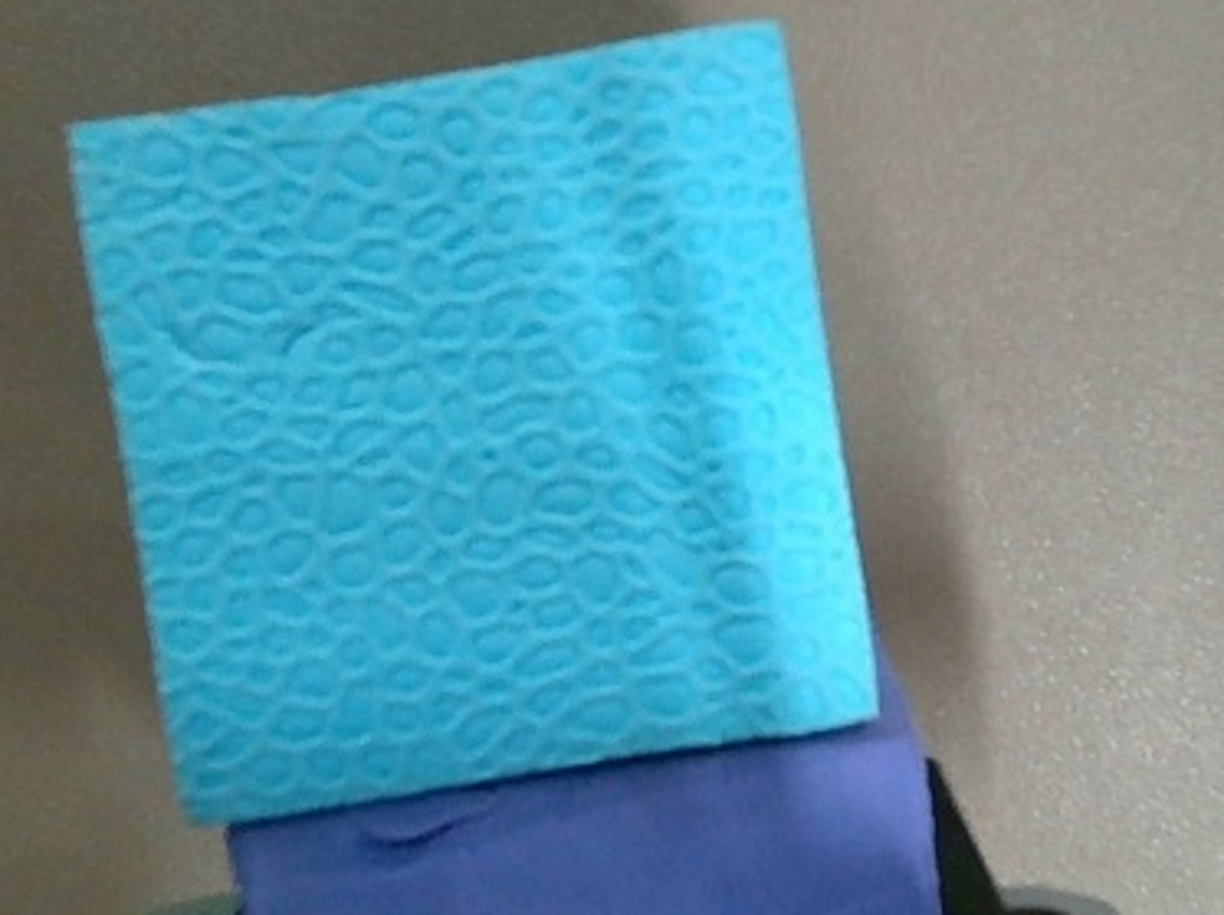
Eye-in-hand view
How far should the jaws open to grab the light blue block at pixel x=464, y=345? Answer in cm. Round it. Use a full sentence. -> The breadth of the light blue block at pixel x=464, y=345 is about 6 cm.
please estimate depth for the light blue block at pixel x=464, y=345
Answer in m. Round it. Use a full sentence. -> The camera sees the light blue block at pixel x=464, y=345 at a depth of 0.10 m.
